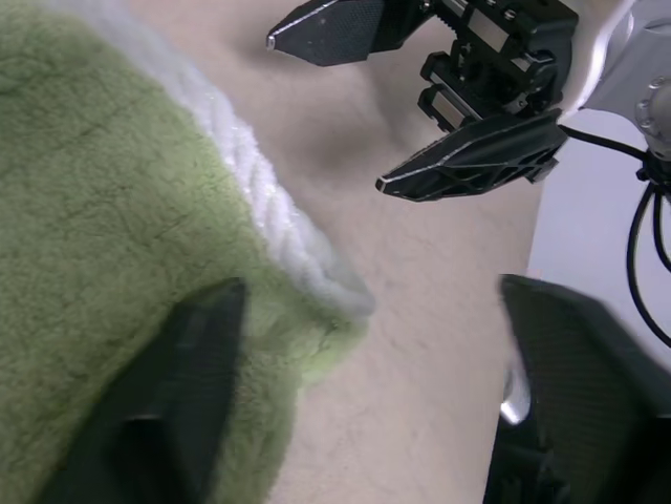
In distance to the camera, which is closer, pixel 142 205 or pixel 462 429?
pixel 142 205

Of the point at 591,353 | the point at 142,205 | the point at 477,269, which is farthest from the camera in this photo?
the point at 477,269

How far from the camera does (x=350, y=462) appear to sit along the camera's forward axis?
0.153 metres

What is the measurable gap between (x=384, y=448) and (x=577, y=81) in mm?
171

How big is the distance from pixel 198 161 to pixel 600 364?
0.326 ft

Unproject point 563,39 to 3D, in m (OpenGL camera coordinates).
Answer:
(0.086, 0.081, -0.155)

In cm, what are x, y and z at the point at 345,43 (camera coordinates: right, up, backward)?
(0.3, 8.7, -17.0)

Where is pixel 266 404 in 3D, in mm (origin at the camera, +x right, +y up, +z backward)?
(-20, -42, -110)

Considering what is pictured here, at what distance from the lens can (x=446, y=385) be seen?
0.197 m

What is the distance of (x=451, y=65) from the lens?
0.183m

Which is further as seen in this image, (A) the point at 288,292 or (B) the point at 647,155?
(B) the point at 647,155

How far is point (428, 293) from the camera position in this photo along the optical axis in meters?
0.211

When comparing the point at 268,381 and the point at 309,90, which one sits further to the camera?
the point at 309,90

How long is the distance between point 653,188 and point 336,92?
0.703 ft

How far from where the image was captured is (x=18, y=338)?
7.7 cm

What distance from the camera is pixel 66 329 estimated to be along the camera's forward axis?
0.269ft

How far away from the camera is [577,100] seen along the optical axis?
0.172 metres

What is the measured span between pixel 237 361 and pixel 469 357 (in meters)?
0.159

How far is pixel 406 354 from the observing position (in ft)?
0.618

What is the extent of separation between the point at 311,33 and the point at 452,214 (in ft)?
0.437

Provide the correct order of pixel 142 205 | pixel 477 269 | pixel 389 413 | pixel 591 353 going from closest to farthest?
pixel 591 353 < pixel 142 205 < pixel 389 413 < pixel 477 269

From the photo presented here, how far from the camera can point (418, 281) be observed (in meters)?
0.209

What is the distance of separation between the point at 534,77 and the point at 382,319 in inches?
4.57
